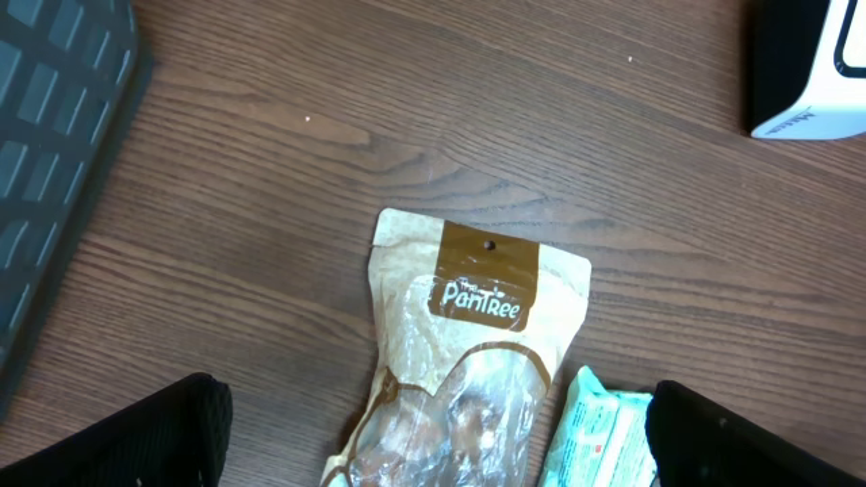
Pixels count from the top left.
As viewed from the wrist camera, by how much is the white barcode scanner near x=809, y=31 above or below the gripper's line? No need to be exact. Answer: 7 cm up
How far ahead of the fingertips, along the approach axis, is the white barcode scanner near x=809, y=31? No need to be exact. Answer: 24 cm
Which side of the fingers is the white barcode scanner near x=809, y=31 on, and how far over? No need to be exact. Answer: 24 cm right
